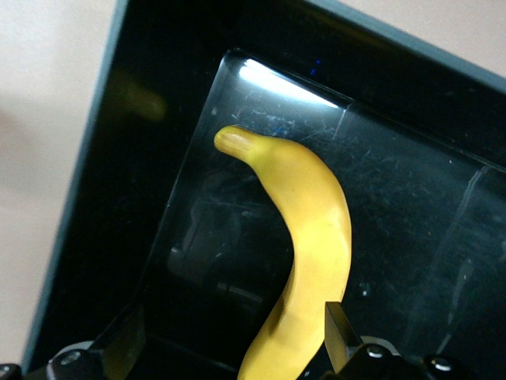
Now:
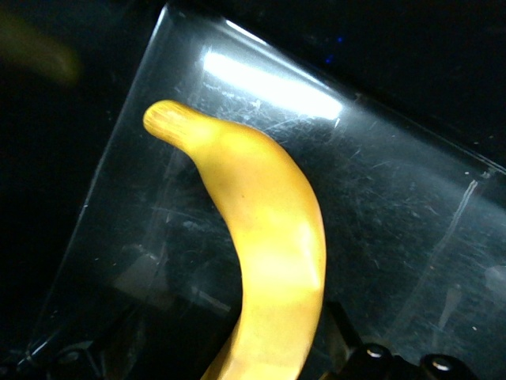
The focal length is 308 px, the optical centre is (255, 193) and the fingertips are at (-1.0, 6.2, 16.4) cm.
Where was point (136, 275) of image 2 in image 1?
[207, 254]
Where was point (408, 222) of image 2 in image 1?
[409, 201]
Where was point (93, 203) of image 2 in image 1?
[174, 202]
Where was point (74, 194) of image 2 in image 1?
[163, 197]
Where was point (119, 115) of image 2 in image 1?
[192, 137]
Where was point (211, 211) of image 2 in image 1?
[262, 202]
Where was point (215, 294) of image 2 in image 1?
[266, 264]
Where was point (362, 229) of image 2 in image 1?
[375, 208]
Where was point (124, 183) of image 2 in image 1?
[196, 185]
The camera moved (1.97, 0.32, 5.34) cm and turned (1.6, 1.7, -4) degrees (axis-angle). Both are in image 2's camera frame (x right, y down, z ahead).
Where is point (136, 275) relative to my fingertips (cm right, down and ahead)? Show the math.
Match in image 1: (207, 254)
Lens distortion: small
Without the rotation = (207, 254) rotated by (-1.6, -1.7, 4) degrees = (193, 259)
Disparity in x = 193 − 136 = 57 px
Pixels from centre = 193 − 255 = -62 px
Depth = (focal length × move right − pixels from centre × move ahead) ÷ disparity = (308 × 1.97 − (-62) × 5.34) ÷ 57 = (606.76 − (-331.08)) ÷ 57 = 937.84 ÷ 57 = 16.5 cm
Right of the camera = (x − centre x) × depth ÷ focal length = (136 − 255) × 16.5 ÷ 308 = -6.4 cm
Down from the camera = (y − centre y) × depth ÷ focal length = (275 − 193) × 16.5 ÷ 308 = 4.4 cm
Offset = (right, down, depth) − fingertips = (-6.4, 4.4, 16.5) − (-1.0, 6.2, 16.4) = (-5.4, -1.8, 0.1) cm
If I closed now, would that point be between the fingertips? no
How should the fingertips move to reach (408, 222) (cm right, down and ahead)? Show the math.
Match in image 1: (409, 201)
Lens distortion: small
Without the rotation = (409, 201) rotated by (-1.6, -1.7, 4) degrees = (397, 220)
Disparity in x = 397 − 408 = -11 px
Pixels from centre = 397 − 255 = 142 px
Depth = (focal length × move right − pixels from centre × move ahead) ÷ disparity = (308 × 1.97 − 142 × 5.34) ÷ (-11) = (606.76 − 758.28) ÷ (-11) = -151.52 ÷ (-11) = 13.8 cm
Right of the camera = (x − centre x) × depth ÷ focal length = (408 − 255) × 13.8 ÷ 308 = 6.9 cm
Down from the camera = (y − centre y) × depth ÷ focal length = (222 − 193) × 13.8 ÷ 308 = 1.3 cm
Offset = (right, down, depth) − fingertips = (6.9, 1.3, 13.8) − (-1.0, 6.2, 16.4) = (7.9, -4.9, -2.6) cm
If I closed now, would that point be between the fingertips? no
